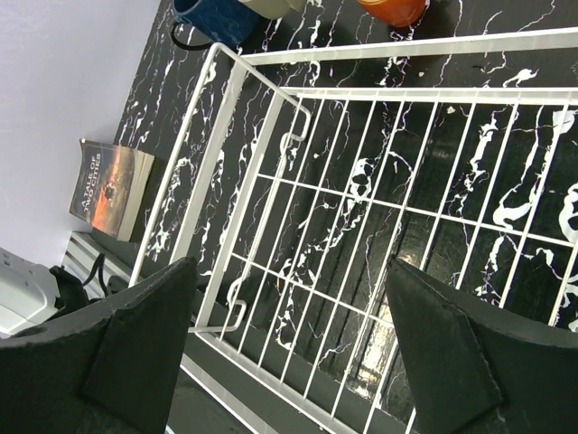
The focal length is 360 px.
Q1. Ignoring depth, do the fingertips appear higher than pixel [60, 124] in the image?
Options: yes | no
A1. no

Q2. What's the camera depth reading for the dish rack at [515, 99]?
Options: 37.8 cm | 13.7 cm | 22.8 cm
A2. 22.8 cm

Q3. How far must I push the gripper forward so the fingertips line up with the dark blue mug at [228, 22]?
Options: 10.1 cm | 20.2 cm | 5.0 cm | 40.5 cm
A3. 40.5 cm

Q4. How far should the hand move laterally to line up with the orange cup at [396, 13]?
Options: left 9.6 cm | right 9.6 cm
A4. right 9.6 cm

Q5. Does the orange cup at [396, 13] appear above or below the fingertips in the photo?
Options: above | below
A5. above

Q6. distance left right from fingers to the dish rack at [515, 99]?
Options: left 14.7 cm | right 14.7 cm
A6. right 14.7 cm

